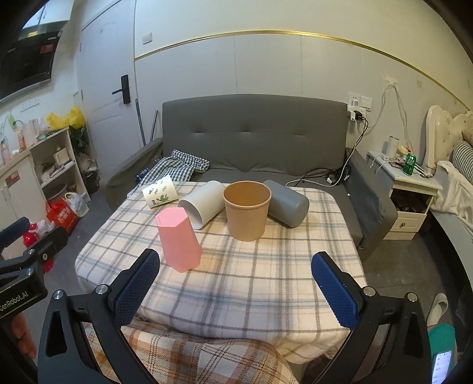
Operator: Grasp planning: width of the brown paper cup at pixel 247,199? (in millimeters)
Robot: The brown paper cup at pixel 247,199 has a width of 70 mm.
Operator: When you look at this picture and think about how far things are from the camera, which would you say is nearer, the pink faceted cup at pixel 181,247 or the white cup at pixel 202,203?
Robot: Between the pink faceted cup at pixel 181,247 and the white cup at pixel 202,203, the lens is nearest to the pink faceted cup.
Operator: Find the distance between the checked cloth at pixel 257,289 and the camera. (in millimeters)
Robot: The checked cloth at pixel 257,289 appears at a camera distance of 250 mm.
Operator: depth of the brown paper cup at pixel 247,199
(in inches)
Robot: From the lens, the brown paper cup at pixel 247,199 is about 14.4 in away.
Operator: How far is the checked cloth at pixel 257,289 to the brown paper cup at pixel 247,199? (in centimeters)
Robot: The estimated distance from the brown paper cup at pixel 247,199 to the checked cloth at pixel 257,289 is 18.0 cm.
